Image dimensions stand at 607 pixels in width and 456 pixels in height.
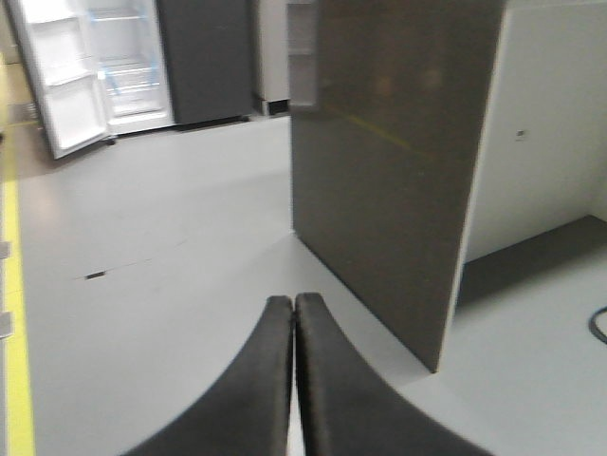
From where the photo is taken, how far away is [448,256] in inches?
41.96

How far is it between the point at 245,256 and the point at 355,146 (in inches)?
24.16

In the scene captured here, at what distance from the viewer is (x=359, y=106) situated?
1.22 metres

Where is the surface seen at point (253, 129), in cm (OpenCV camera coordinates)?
(-22.0, -46.1, 275.7)

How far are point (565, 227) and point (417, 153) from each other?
1.04 meters

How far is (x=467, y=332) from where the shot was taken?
1.32 m

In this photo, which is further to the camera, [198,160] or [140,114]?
[140,114]

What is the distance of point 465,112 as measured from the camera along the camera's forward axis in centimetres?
92.8

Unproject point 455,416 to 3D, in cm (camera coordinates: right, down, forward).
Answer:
(38.0, 48.1, 109.2)

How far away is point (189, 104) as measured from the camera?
2.68 m

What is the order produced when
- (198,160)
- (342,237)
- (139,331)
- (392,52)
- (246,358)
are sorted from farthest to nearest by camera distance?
(198,160)
(342,237)
(139,331)
(392,52)
(246,358)

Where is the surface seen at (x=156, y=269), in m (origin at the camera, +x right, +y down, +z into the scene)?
(-0.457, 0.208, 1.603)

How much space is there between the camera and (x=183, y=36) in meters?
2.50

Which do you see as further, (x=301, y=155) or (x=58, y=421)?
(x=301, y=155)

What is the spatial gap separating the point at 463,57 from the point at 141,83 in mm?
2121

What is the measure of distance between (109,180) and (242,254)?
2.931 ft

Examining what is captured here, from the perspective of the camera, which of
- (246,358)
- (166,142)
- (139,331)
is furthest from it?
(166,142)

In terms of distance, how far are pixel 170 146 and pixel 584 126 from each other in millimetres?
1892

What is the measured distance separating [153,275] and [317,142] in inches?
27.62

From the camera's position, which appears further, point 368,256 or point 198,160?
point 198,160

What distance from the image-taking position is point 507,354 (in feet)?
4.08

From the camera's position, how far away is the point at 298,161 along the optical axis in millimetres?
1615

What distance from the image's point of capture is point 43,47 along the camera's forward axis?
2082 mm
